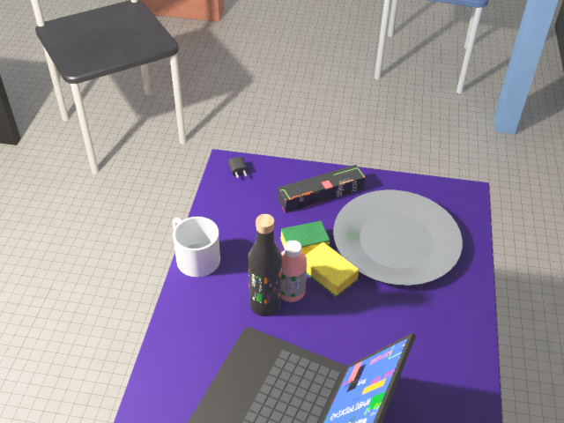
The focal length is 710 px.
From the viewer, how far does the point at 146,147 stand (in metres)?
2.920

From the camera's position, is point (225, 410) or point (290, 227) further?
point (290, 227)

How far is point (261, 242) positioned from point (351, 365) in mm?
267

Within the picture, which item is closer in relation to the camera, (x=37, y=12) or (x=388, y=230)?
(x=388, y=230)

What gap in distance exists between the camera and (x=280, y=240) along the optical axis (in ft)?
4.797

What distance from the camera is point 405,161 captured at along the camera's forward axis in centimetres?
288.3

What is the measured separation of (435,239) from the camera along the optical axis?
1.462 m

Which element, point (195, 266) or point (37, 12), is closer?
point (195, 266)

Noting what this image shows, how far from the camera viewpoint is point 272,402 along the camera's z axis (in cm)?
118.9

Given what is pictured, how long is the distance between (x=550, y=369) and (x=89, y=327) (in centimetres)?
147.3

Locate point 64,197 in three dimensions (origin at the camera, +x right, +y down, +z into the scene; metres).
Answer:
(-0.833, -0.052, 2.708)

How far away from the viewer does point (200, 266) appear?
4.493 feet

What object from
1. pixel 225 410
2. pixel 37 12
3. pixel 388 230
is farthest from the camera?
pixel 37 12

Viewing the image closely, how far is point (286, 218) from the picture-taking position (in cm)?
150.5

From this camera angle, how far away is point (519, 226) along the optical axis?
8.654 feet

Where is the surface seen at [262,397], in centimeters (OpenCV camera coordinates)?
(-3.4, 31.5, 119.4)

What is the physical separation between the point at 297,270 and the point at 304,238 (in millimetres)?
147

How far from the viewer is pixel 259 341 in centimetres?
127.4

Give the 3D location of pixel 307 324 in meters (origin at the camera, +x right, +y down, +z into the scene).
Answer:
(0.048, 0.211, 1.316)

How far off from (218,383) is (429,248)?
0.521m

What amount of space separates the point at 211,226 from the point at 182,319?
0.193 metres

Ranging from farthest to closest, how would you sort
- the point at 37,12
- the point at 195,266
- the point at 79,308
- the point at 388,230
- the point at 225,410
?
the point at 37,12 → the point at 79,308 → the point at 388,230 → the point at 195,266 → the point at 225,410

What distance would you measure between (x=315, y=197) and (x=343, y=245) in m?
0.144
